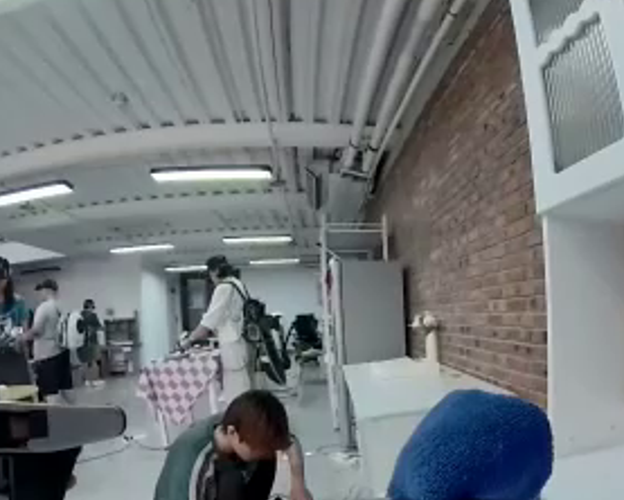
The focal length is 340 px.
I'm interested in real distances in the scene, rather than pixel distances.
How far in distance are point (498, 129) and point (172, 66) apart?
2.449m

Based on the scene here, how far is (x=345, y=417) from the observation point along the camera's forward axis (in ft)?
8.225

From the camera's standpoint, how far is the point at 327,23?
2210mm

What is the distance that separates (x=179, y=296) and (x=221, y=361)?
7.339 ft

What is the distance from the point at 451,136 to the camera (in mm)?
1822

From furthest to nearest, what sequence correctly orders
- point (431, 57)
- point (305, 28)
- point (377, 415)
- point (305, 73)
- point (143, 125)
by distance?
1. point (143, 125)
2. point (305, 73)
3. point (305, 28)
4. point (431, 57)
5. point (377, 415)

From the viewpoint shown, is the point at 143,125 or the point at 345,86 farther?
the point at 143,125

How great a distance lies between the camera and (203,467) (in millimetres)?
1175

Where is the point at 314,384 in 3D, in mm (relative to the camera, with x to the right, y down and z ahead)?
(-34, 1715, 4327)

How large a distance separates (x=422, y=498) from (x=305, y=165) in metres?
4.129

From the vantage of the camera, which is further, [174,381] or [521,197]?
[174,381]

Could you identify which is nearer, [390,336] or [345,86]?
[390,336]

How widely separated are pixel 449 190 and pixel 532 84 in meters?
1.290

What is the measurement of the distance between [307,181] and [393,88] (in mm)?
2128

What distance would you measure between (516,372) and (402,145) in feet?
7.609

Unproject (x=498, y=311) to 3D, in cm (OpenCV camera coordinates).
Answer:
(75.2, 23.3, 124.0)

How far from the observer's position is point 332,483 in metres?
1.868

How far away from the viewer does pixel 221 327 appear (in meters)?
2.966

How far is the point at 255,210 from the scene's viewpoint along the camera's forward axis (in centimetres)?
485.6

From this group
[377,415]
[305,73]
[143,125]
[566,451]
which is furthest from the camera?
[143,125]

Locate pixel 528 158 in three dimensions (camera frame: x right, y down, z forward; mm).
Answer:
(737, -367, 1079)

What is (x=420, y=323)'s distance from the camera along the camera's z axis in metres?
1.964

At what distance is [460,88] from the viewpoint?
67.96 inches
